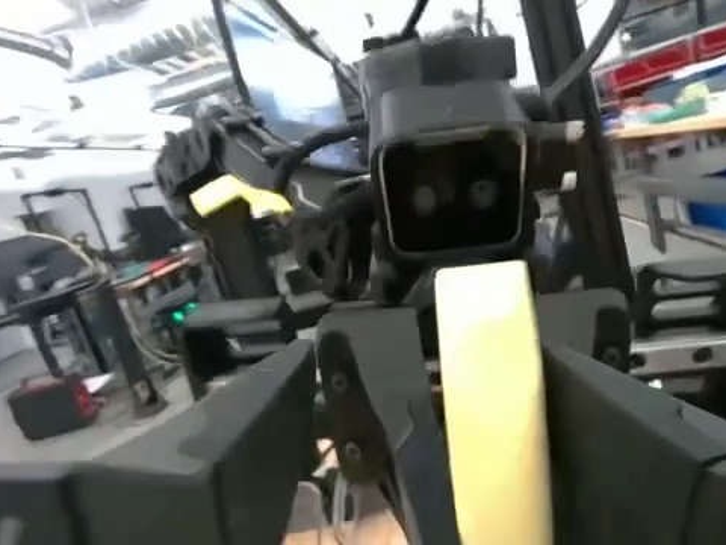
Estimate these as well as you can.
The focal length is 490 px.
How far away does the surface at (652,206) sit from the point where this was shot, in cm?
Approximately 287.1 cm
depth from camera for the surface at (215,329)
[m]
Approximately 0.176 m
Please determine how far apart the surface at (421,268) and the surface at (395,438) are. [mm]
Approximately 70 mm
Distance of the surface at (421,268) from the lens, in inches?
Approximately 6.8 in
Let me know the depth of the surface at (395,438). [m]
Approximately 0.116 m
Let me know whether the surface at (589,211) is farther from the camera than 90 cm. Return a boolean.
False
